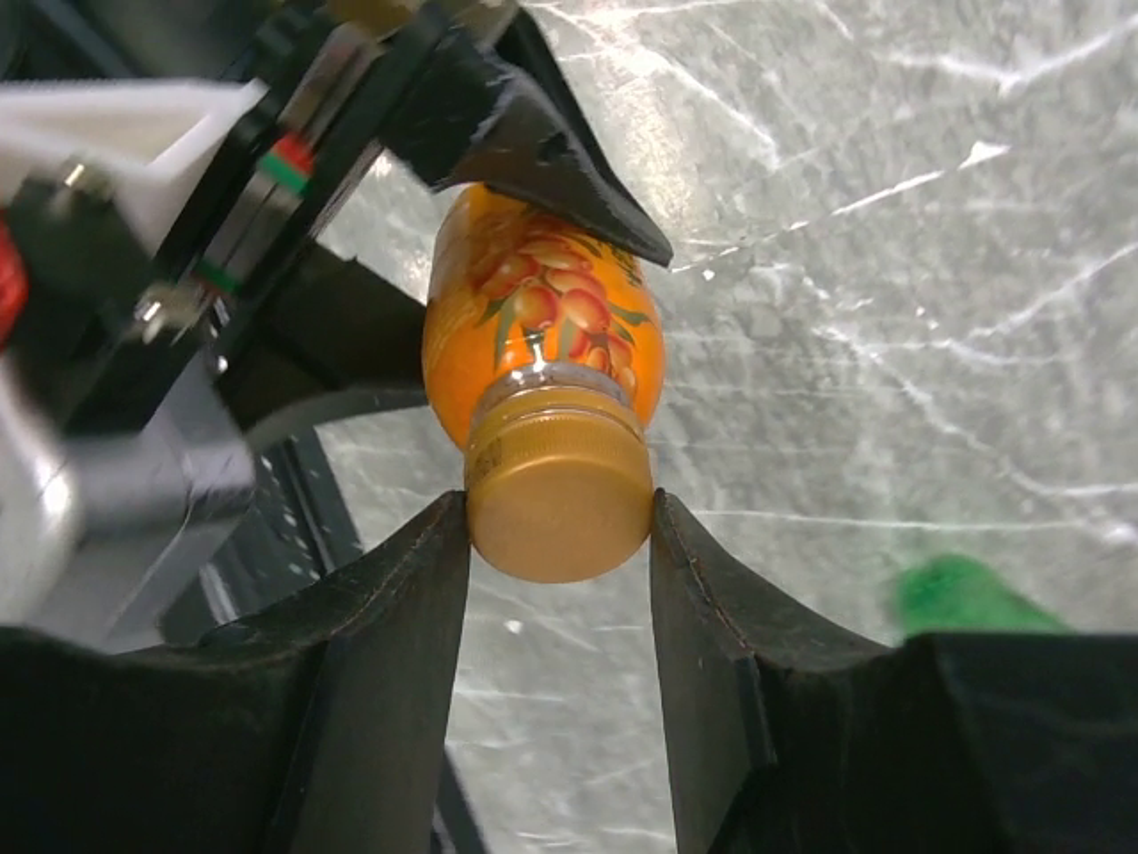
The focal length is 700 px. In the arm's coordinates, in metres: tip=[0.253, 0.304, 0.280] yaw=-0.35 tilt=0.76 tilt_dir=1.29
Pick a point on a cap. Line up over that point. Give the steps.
Cap: pixel (559, 472)
Where the gripper would land: (557, 509)
Gap right in the image ≈ 0.002 m
Gap up in the image ≈ 0.011 m
Image right, in the arm's axes = (cos(yaw), sin(yaw)) = (cos(-0.35), sin(-0.35)) = (0.939, -0.343)
Image up, in the arm's axes = (-sin(yaw), cos(yaw)) = (0.343, 0.939)
Move = gap right × image right + gap up × image up = 0.002 × (0.939, -0.343) + 0.011 × (0.343, 0.939) = (0.006, 0.010) m
New position = tip + move = (0.253, 0.304) + (0.006, 0.010) = (0.259, 0.314) m
Length of the move = √(0.006² + 0.010²) = 0.012 m
Lined up to begin with (within 0.02 m)? 0.012 < 0.02, so yes
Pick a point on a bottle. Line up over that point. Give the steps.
Bottle: pixel (543, 342)
Where the gripper would land: (557, 509)
Gap right in the image ≈ -0.004 m
Gap up in the image ≈ 0.036 m
Image right, in the arm's axes = (cos(yaw), sin(yaw)) = (cos(-0.35), sin(-0.35)) = (0.939, -0.343)
Image up, in the arm's axes = (-sin(yaw), cos(yaw)) = (0.343, 0.939)
Move = gap right × image right + gap up × image up = -0.004 × (0.939, -0.343) + 0.036 × (0.343, 0.939) = (0.009, 0.035) m
New position = tip + move = (0.253, 0.304) + (0.009, 0.035) = (0.262, 0.339) m
Length of the move = √(0.009² + 0.035²) = 0.036 m
Lined up to begin with (within 0.02 m)? 0.036 ≥ 0.02, so no
